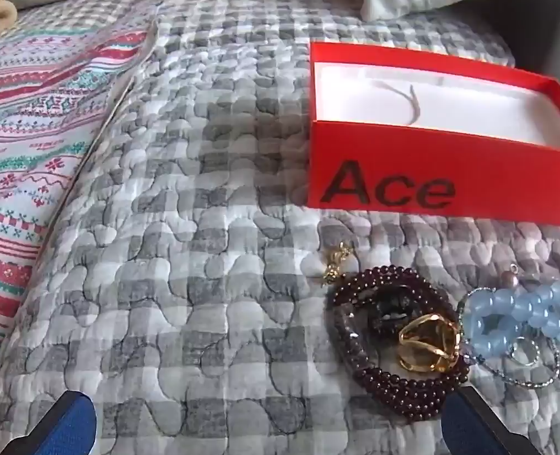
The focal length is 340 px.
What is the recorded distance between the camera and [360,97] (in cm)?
23.8

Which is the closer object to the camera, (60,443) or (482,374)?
(60,443)

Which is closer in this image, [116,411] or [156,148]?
[116,411]

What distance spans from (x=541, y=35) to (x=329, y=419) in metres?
0.467

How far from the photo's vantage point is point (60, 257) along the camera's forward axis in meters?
0.209

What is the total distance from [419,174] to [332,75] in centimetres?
8.8

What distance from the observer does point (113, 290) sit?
18.6cm

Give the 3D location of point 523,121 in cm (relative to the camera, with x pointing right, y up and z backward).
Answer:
(15.8, 7.3, -22.6)

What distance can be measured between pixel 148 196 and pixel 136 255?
0.139 feet

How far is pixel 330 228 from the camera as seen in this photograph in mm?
214

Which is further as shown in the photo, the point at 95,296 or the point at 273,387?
the point at 95,296

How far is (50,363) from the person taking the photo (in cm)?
16.2

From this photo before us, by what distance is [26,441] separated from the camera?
0.227 feet

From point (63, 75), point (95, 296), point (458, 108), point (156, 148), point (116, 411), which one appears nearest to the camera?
point (116, 411)

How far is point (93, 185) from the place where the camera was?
244 mm

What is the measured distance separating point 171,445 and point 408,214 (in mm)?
169

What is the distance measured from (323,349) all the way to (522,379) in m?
0.096

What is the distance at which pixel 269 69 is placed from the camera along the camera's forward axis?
1.060ft

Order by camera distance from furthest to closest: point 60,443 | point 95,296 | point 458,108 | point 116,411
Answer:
point 458,108 > point 95,296 > point 116,411 > point 60,443

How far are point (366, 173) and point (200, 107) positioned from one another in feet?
0.482

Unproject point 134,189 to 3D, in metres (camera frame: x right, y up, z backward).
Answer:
(-0.087, 0.024, -0.233)

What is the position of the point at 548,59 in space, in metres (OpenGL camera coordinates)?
(0.307, 0.201, -0.364)

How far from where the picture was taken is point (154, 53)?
40.3 centimetres
